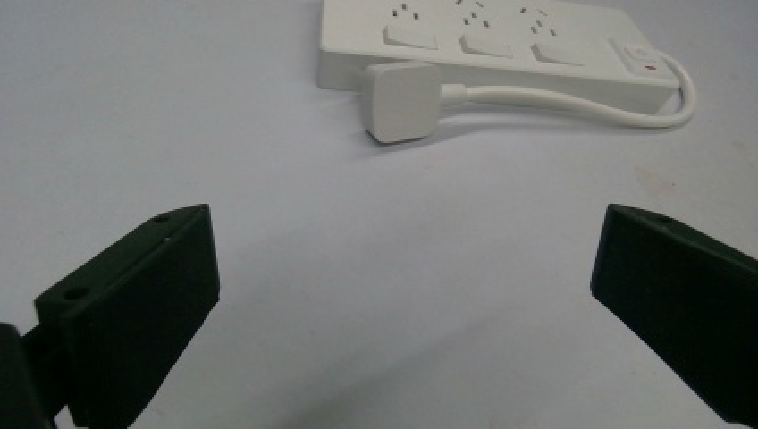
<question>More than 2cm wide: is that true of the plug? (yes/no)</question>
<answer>Yes</answer>
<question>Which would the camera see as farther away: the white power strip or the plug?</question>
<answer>The white power strip</answer>
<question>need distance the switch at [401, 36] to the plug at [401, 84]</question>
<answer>4.8cm</answer>
